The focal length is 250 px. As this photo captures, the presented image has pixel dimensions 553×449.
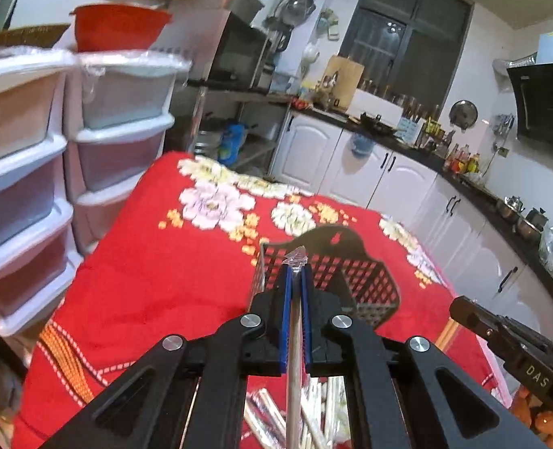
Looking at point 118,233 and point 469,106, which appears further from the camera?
point 469,106

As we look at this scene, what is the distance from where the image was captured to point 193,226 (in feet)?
1.505

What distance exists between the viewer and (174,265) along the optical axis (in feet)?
1.202

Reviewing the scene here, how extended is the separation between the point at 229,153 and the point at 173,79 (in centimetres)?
55.5

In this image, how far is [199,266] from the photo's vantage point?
384 millimetres

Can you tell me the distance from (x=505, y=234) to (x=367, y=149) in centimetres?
113.6

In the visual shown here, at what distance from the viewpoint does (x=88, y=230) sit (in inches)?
21.62

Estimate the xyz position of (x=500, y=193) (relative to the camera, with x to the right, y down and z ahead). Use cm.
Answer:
(171.0, -21.5, 132.2)

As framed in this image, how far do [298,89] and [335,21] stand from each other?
777mm

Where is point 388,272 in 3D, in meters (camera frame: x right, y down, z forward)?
(0.149, 0.067, 0.308)

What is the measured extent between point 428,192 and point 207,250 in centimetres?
183.0

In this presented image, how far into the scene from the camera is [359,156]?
1.722 metres

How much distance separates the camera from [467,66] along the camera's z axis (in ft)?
4.913

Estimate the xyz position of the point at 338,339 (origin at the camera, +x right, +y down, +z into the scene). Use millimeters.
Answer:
(19, 37, 73)

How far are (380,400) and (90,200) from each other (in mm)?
662

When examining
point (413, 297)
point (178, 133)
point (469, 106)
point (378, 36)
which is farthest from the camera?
point (378, 36)

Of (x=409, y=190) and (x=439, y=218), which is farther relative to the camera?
(x=409, y=190)

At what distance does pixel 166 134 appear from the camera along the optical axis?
839 millimetres

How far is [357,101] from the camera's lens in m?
2.022

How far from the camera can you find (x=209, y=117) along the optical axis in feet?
4.223

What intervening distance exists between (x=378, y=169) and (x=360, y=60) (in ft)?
4.058

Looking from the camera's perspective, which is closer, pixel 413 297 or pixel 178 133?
pixel 413 297

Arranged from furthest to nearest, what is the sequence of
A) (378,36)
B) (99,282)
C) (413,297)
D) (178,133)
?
1. (378,36)
2. (178,133)
3. (413,297)
4. (99,282)
